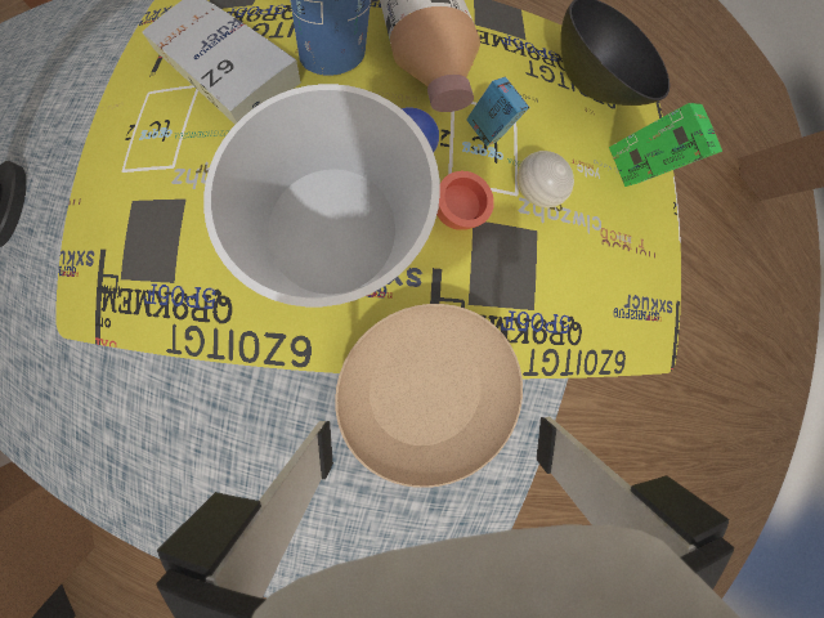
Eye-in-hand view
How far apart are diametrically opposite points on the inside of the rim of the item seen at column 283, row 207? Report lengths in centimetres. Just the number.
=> 9.3
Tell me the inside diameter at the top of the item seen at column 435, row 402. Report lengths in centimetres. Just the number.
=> 12.0
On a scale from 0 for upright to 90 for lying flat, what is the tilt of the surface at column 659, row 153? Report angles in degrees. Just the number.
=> 0
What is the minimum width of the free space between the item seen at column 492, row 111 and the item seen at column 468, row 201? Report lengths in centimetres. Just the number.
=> 3.6
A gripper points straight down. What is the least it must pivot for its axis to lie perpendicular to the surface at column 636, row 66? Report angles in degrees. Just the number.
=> 65
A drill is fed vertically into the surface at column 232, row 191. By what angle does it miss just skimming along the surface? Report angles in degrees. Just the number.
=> 3
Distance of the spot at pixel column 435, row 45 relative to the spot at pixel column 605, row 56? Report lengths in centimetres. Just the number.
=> 22.5
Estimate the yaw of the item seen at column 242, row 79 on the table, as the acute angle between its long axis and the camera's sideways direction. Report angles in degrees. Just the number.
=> 43
